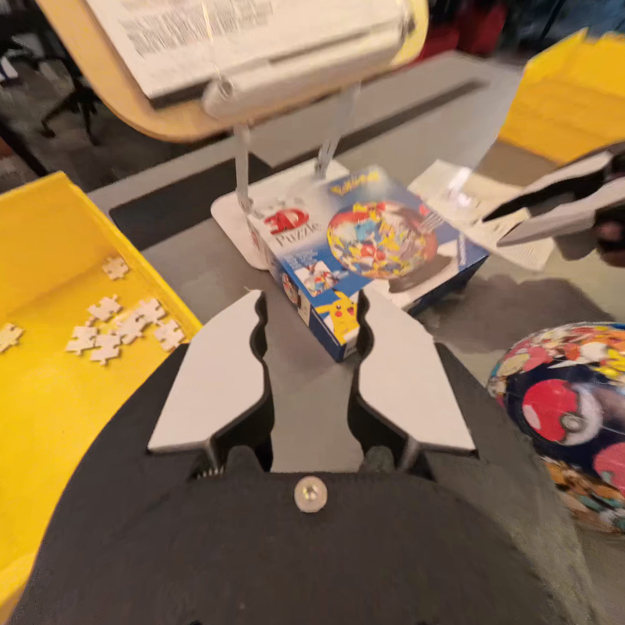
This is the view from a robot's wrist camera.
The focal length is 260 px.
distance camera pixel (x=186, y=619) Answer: 1.4in.
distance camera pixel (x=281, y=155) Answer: 18.4in.
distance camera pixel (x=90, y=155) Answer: 69.3in.
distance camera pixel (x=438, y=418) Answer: 2.6in.
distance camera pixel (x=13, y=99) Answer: 87.6in.
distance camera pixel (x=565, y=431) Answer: 5.4in.
